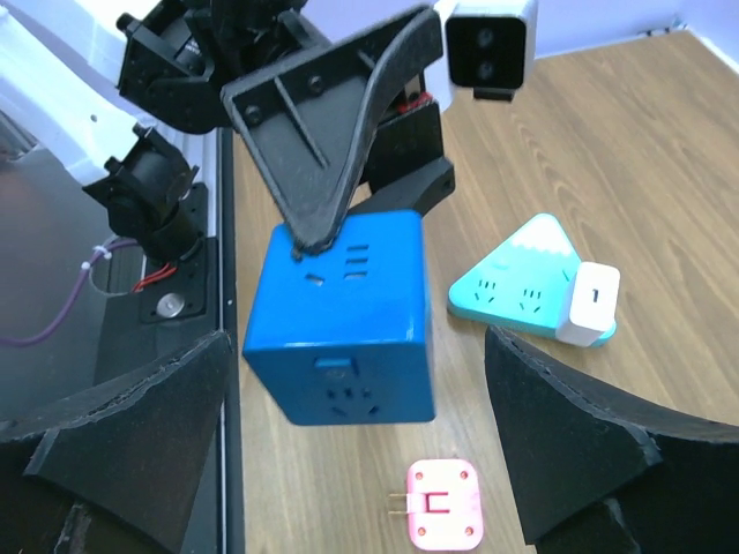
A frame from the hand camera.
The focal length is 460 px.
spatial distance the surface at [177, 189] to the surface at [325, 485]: 12.1 in
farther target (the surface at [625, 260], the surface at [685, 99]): The surface at [685, 99]
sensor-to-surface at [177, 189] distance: 17.6 in
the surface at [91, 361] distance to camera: 18.3 in
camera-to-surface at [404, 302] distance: 5.6 in
